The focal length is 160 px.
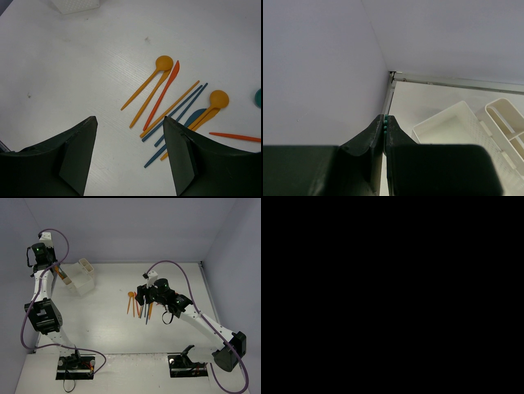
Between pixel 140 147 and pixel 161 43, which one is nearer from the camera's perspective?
pixel 140 147

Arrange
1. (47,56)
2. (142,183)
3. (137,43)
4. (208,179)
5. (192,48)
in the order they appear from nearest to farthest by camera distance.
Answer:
(208,179) → (142,183) → (192,48) → (137,43) → (47,56)

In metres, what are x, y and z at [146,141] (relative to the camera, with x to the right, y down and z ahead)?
(0.039, 0.098, 0.361)

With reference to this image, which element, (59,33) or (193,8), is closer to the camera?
(193,8)

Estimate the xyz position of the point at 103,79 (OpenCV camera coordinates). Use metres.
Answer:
(-0.065, -0.046, 0.412)

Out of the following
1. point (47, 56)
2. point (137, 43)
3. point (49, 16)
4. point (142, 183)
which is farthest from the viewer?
point (49, 16)

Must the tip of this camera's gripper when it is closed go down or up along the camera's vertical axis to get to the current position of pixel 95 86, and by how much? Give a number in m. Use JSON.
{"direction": "up", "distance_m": 0.049}

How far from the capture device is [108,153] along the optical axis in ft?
1.211

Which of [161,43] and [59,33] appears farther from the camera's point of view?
[59,33]

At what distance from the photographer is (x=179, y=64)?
1.270 feet

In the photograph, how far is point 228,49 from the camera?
37.5cm

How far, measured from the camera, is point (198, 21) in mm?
403

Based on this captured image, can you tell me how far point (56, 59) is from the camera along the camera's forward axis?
451mm

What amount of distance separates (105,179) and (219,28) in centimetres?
44.9

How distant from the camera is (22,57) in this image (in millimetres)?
474

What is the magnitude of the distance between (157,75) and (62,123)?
0.266m

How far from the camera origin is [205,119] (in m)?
0.349

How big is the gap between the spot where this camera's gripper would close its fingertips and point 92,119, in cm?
3.4

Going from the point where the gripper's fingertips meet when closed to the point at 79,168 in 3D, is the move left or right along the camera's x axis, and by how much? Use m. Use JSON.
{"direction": "left", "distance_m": 0.032}

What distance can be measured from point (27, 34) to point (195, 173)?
1.923 feet

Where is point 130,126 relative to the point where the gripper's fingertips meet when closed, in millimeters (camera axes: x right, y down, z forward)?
(3, 47, 223)

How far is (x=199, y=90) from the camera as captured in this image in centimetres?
36.6

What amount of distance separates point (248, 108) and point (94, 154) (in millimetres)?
356

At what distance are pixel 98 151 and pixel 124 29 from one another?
32.2 cm

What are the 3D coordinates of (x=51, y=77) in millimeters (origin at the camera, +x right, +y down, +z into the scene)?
(-215, -54, 441)

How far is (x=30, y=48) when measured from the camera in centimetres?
47.6

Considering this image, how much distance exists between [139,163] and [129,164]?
0.022 meters
